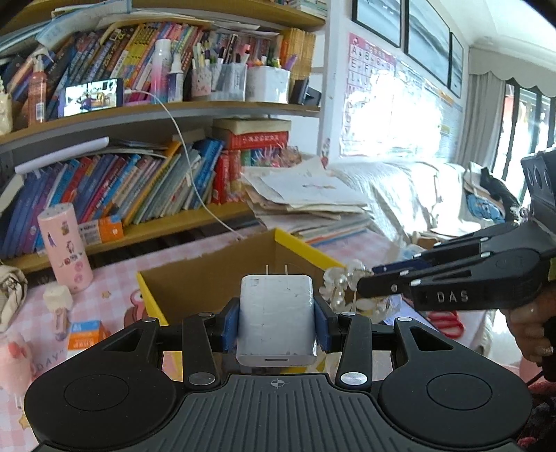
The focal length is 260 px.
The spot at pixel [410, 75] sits 55.7 inches from the camera.
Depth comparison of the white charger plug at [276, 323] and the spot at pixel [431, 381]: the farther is the white charger plug at [276, 323].
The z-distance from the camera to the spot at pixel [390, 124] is 57.9 inches.
